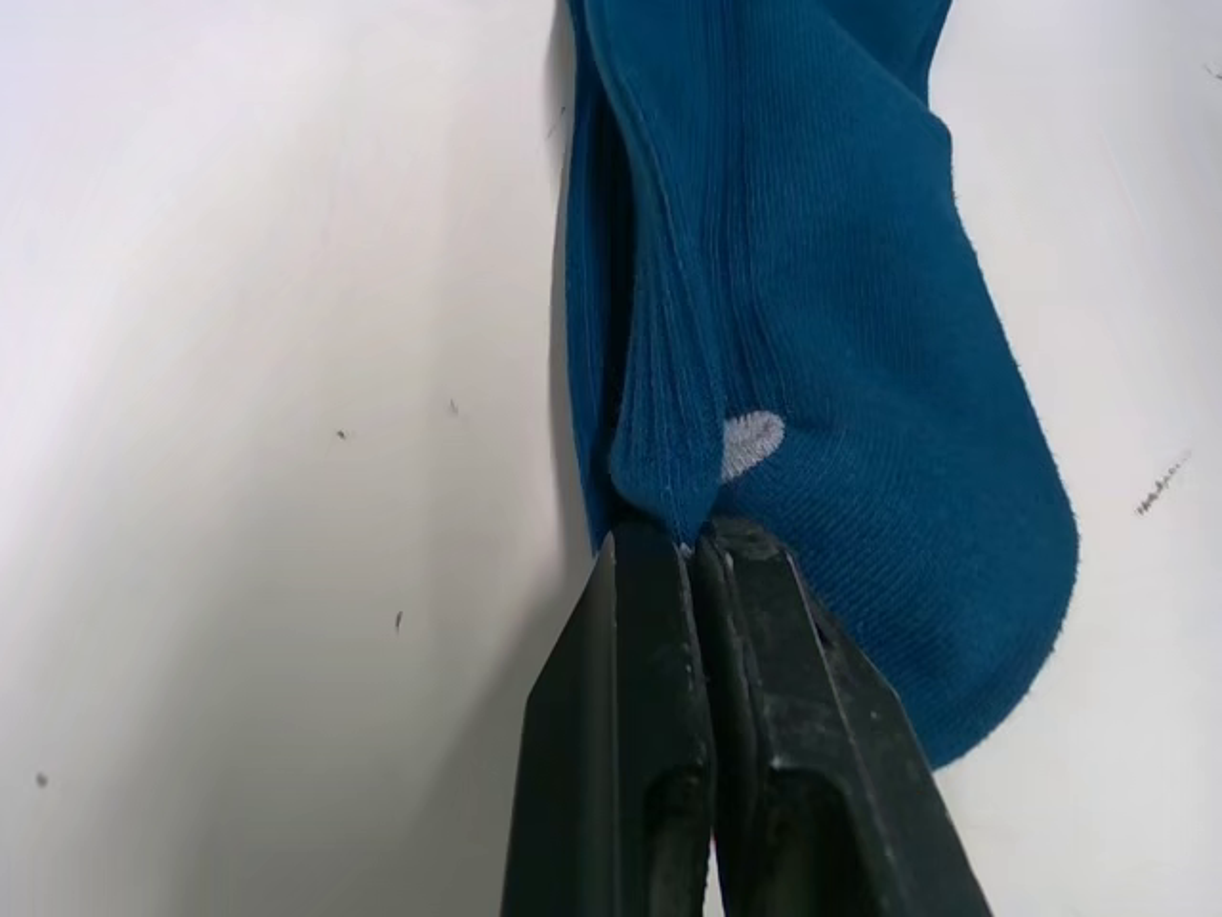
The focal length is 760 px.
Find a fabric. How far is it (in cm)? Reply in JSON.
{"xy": [791, 362], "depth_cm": 11.1}
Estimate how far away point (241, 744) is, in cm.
9.2
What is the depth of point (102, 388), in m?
0.107
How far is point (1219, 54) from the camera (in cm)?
19.6
